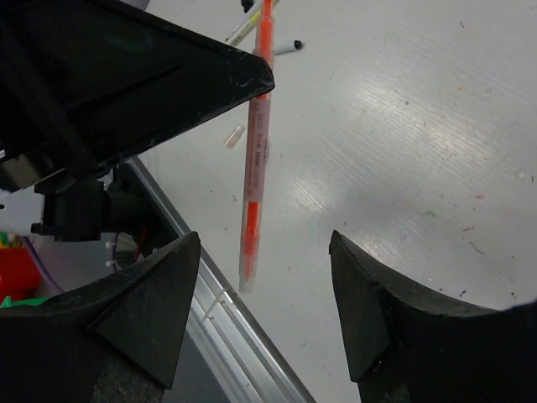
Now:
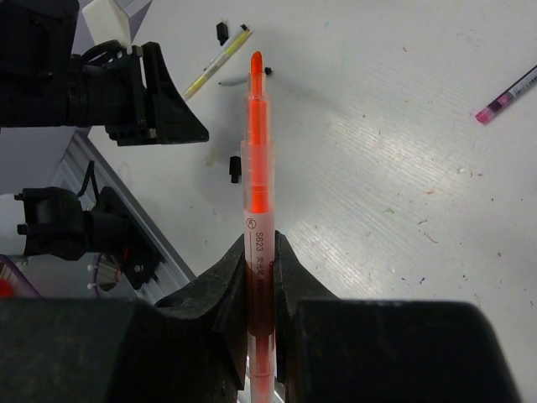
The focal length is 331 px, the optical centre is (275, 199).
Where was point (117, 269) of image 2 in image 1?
[136, 249]
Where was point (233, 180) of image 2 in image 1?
hidden
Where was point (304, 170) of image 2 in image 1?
[334, 160]
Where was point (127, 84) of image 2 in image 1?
moved
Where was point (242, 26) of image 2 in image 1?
out of view
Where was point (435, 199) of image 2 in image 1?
[485, 205]
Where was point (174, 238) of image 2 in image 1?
[194, 222]
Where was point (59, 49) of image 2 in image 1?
moved
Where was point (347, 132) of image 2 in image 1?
[387, 120]
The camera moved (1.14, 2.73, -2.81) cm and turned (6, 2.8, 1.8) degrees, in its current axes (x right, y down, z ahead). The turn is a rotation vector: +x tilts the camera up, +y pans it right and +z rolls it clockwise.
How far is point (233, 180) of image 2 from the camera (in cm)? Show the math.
Same point in image 1: hidden, so can't triangulate
Depth: about 42.0 cm
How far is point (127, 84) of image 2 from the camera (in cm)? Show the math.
Same point in image 1: it moved, so can't triangulate
Depth: about 32.0 cm
